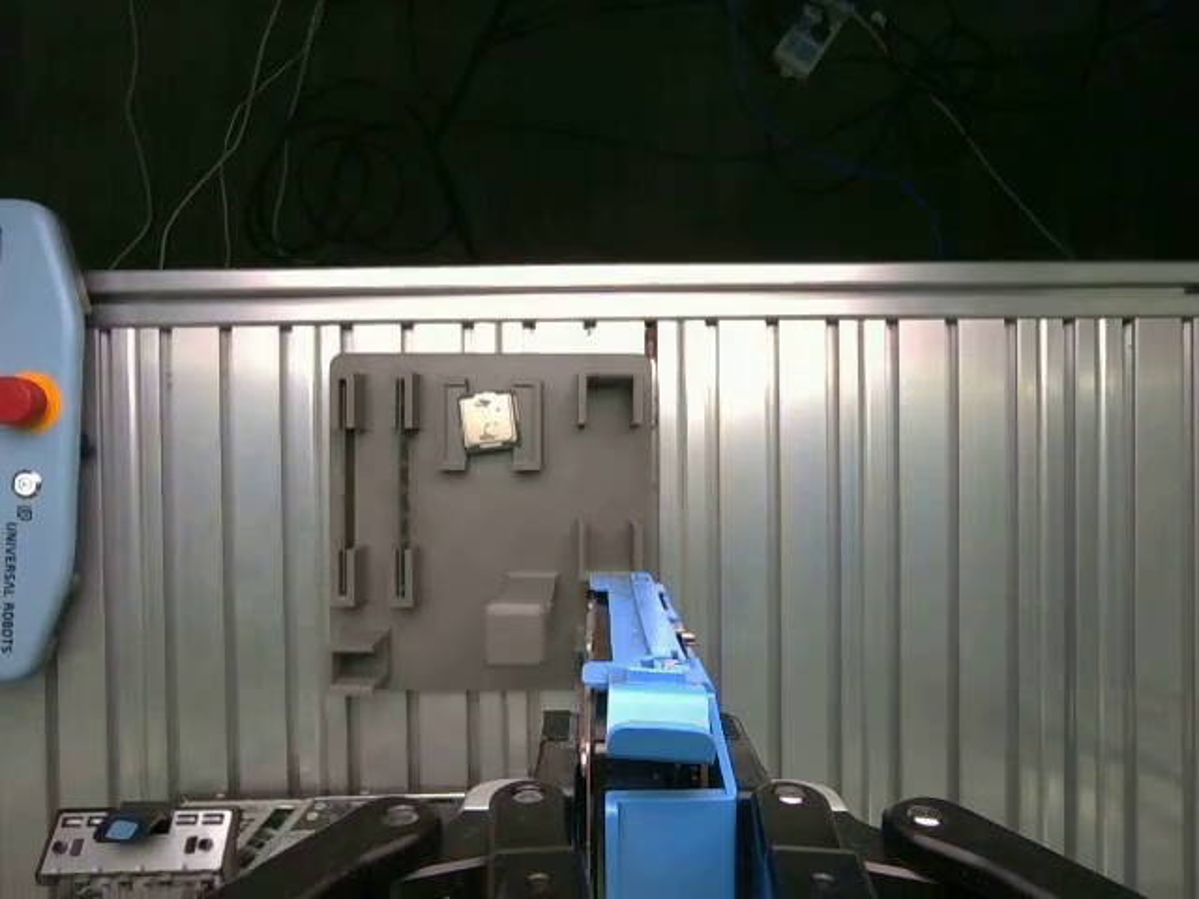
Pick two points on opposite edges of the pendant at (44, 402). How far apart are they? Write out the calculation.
Actual span ≈ 28.0 cm
Edge pixels: (44, 208), (44, 660)
Span in pixels = 660 − 208 = 452 px
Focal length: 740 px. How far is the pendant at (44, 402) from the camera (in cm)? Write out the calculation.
Depth = focal length × actual span ÷ span in pixels = 740 × 28.0 ÷ 452 = 45.8 cm
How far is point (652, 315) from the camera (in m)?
0.487
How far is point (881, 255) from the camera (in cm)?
133.9
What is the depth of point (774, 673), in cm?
49.0
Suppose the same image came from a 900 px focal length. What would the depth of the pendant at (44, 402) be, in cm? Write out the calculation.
Depth = focal length × actual span ÷ span in pixels = 900 × 28.0 ÷ 452 = 55.8 cm
